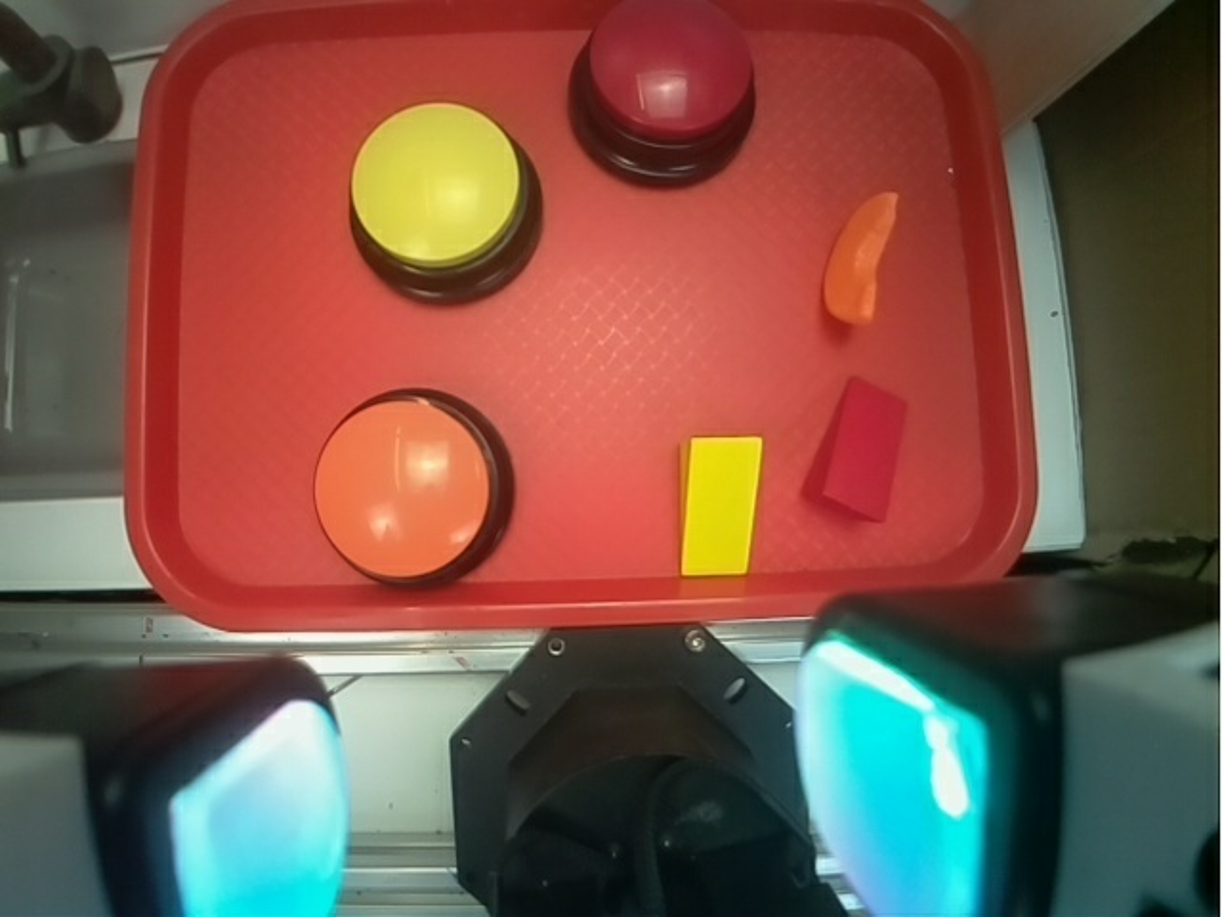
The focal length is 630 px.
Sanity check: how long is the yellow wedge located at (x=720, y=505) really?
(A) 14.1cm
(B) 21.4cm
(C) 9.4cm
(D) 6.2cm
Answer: (D)
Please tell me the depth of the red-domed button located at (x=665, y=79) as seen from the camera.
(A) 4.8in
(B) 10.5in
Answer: (B)
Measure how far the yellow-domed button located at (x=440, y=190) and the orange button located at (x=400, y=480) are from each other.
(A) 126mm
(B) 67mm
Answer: (A)
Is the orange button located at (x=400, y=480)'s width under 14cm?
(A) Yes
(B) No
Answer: (A)
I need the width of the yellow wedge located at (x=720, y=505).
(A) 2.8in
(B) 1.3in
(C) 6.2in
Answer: (B)
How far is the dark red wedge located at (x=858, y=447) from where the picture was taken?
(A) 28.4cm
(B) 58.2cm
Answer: (A)
